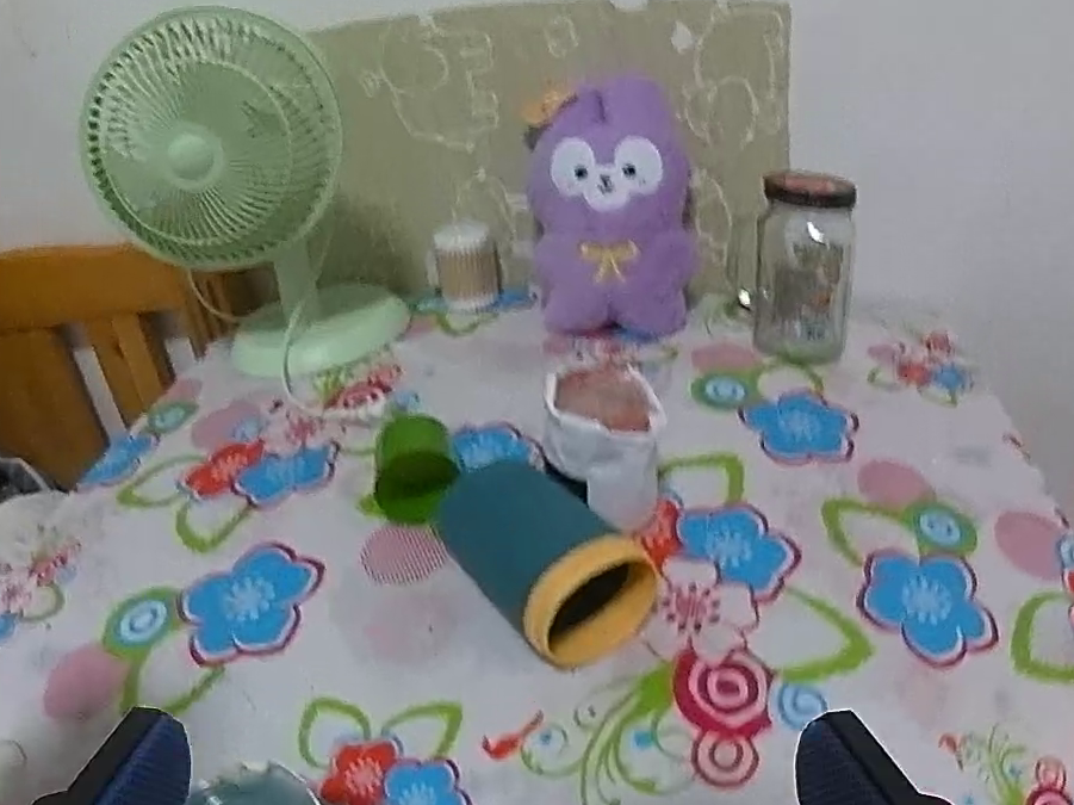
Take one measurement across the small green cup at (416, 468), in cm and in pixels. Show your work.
Actual size ≈ 6.5 cm
Edges: (414, 523), (419, 415)
Size in pixels = √((419 - 414)² + (523 - 415)²) = 108 px
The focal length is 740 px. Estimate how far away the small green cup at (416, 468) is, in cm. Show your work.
Distance = focal length · actual size / size in pixels = 740 · 6.5 / 108 = 44.5 cm
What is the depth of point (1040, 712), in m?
0.26
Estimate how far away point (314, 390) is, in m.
0.59
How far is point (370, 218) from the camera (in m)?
0.69
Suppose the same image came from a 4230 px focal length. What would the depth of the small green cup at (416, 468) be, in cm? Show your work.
Distance = focal length · actual size / size in pixels = 4230 · 6.5 / 108 = 254.6 cm
